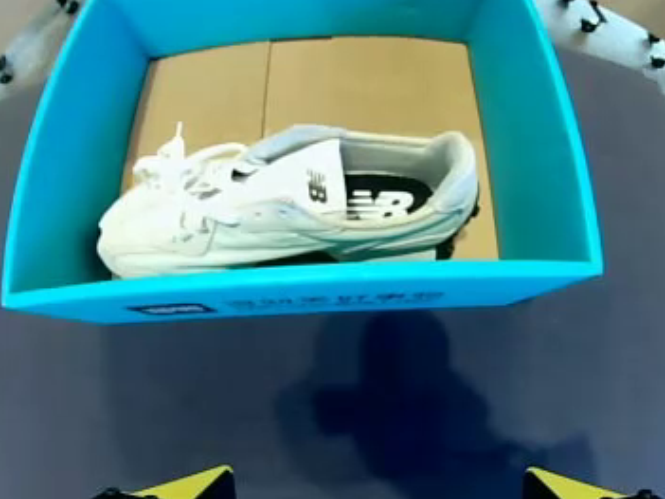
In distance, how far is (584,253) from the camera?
7.92 inches

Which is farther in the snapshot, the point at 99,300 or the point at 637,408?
the point at 637,408

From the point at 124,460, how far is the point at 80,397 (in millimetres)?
74

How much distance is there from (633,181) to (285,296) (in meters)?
0.41

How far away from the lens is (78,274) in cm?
28.3

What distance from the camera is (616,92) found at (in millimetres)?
395

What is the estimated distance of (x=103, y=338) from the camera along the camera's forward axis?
12.81 inches

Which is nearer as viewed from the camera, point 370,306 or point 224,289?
point 224,289

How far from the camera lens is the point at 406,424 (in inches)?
11.84

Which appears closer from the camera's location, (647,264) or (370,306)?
(370,306)

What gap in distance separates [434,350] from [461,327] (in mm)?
30

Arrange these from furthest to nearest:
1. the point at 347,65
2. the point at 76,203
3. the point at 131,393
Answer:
the point at 347,65, the point at 131,393, the point at 76,203

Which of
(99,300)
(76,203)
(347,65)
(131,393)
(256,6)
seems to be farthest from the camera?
(347,65)

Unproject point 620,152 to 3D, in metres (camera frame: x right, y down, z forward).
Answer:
(0.325, -0.132, 0.370)

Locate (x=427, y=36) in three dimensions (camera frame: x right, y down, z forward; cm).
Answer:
(9.4, -24.0, 39.0)

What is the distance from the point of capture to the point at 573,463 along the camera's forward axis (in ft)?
0.93

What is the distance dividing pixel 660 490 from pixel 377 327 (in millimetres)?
378

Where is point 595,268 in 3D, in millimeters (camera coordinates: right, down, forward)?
(148, 5, 192)

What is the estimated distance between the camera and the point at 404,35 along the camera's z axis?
0.39 metres

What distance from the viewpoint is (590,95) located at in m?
0.39

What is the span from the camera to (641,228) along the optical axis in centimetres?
34.5

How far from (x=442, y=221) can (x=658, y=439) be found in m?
0.35

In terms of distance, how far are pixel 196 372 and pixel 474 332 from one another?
0.792ft
